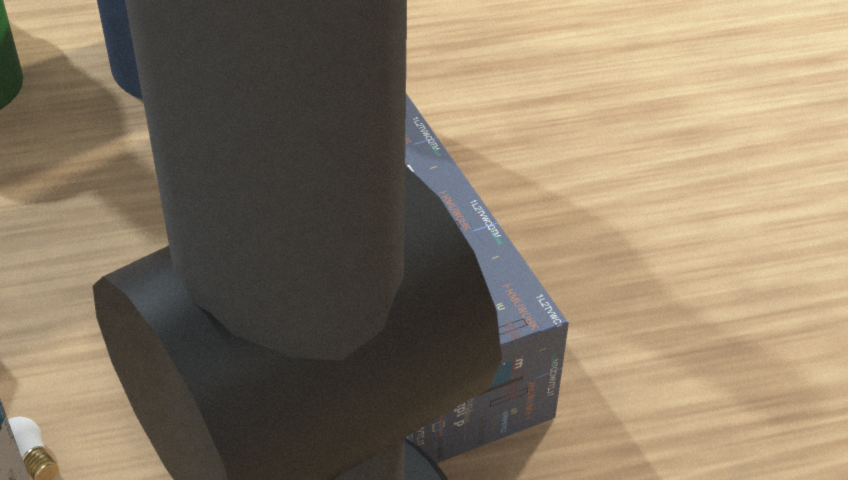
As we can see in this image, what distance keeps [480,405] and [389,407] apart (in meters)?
0.165

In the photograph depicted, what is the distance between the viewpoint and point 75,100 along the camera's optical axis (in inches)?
29.47

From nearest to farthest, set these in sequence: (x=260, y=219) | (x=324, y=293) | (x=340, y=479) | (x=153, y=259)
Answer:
(x=260, y=219)
(x=324, y=293)
(x=153, y=259)
(x=340, y=479)

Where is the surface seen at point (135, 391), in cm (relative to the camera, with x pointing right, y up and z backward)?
(-9.6, -5.0, -43.1)

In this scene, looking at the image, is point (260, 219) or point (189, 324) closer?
point (260, 219)

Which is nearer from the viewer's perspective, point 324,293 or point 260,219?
point 260,219

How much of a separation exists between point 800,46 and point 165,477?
46.4cm

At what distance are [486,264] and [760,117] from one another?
0.255 meters

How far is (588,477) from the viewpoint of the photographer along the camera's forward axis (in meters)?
0.574

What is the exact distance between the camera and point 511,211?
69.0cm

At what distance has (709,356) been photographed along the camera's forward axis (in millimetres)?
623

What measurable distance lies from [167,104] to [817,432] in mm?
383

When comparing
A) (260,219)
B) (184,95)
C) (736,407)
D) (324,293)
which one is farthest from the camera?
(736,407)

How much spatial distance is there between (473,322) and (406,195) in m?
0.045

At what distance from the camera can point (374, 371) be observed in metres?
0.392

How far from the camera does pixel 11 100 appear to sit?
0.747m

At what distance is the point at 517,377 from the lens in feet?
1.833

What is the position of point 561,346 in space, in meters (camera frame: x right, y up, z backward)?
(0.059, -0.046, -0.557)

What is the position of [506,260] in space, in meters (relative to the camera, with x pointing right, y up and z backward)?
(0.036, -0.009, -0.571)

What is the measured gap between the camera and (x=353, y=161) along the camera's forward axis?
333mm

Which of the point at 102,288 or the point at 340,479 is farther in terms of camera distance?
the point at 340,479

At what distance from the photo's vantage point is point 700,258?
2.190 feet

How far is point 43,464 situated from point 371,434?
0.218 m
